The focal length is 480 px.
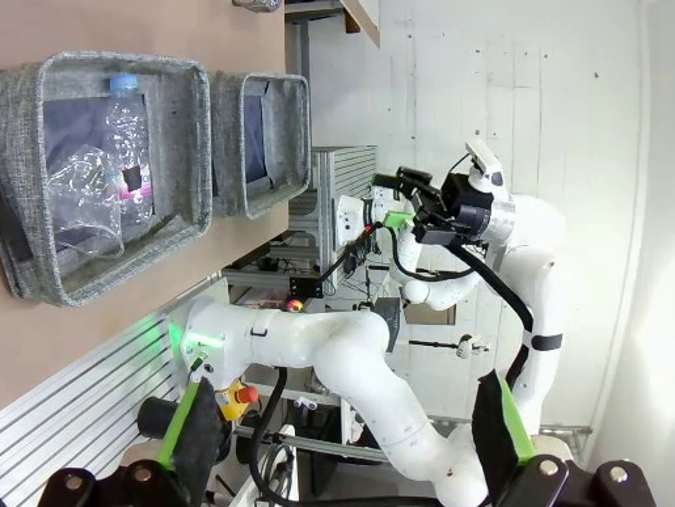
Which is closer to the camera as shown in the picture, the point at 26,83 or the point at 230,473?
the point at 26,83

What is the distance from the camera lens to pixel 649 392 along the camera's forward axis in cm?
255.1

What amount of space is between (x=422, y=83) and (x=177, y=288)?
3195 millimetres

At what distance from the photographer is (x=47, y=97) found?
0.390 m

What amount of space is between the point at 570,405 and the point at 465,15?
129.35 inches

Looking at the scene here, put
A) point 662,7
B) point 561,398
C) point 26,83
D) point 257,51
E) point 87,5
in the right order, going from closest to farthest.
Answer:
point 26,83, point 87,5, point 257,51, point 662,7, point 561,398

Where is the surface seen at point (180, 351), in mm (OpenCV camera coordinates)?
(-311, 195, 895)

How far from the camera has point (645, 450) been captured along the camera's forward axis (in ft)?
7.905

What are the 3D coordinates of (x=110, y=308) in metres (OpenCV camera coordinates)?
(-0.274, 0.066, 0.528)

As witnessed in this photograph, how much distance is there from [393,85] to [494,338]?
2127 millimetres

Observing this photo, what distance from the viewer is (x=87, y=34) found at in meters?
0.439

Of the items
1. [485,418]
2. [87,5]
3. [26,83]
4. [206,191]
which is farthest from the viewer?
[206,191]

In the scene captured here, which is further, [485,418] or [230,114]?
[230,114]

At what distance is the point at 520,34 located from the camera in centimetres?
313.3

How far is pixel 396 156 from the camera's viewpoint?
360.2 centimetres

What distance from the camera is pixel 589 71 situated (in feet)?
9.942

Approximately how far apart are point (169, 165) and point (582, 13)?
11.670 ft

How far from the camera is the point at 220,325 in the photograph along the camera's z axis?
91.4cm

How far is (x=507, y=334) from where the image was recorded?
3567 millimetres

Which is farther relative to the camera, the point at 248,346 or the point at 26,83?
the point at 248,346

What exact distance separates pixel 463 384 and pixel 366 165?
7.031 ft

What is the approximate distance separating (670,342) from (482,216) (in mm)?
2556

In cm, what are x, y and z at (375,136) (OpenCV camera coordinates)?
(29.8, -90.5, 361.4)
